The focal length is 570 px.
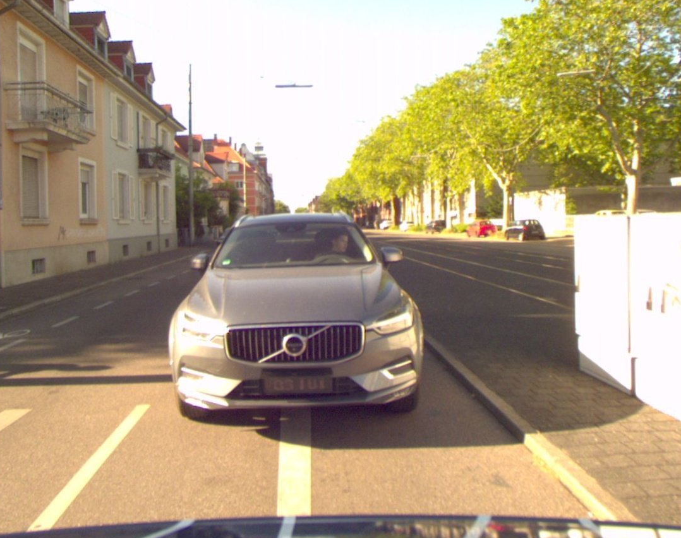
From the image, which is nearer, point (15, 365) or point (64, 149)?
point (15, 365)

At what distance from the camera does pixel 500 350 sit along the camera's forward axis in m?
6.96

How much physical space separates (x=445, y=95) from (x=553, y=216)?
13.0 metres

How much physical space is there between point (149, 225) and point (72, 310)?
16.8 m

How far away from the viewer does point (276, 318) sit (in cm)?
408

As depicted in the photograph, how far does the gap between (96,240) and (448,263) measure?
12.5 m

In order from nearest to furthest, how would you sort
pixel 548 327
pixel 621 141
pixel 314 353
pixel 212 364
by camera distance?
1. pixel 212 364
2. pixel 314 353
3. pixel 548 327
4. pixel 621 141

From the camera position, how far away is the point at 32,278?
1506 centimetres

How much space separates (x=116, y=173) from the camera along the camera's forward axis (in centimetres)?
2223

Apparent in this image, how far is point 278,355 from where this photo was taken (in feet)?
13.0

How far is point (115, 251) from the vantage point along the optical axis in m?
22.1

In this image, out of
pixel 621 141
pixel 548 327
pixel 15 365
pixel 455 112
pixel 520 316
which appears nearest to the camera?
pixel 15 365

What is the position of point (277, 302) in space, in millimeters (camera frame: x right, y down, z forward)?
(-512, 252, 4456)

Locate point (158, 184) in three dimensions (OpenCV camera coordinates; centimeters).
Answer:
(-971, -446, 2933)

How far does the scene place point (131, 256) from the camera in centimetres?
2424

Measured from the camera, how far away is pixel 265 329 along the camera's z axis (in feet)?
13.3

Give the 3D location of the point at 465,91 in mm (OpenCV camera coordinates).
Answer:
(9939, -14551, 47234)

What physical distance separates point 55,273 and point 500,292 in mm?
12559

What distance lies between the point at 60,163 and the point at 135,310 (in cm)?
813

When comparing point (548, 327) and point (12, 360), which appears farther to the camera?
point (548, 327)

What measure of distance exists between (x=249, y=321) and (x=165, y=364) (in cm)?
66

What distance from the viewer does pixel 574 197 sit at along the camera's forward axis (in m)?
44.4

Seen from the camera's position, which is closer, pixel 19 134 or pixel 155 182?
pixel 19 134
